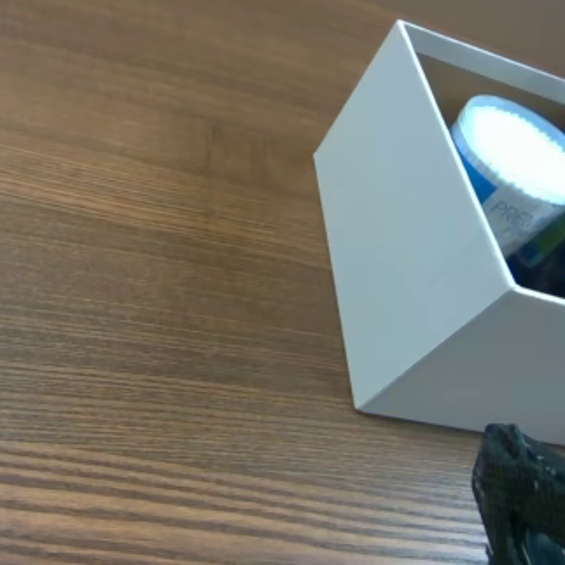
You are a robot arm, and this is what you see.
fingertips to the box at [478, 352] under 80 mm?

Nope.

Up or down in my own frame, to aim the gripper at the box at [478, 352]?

Down.

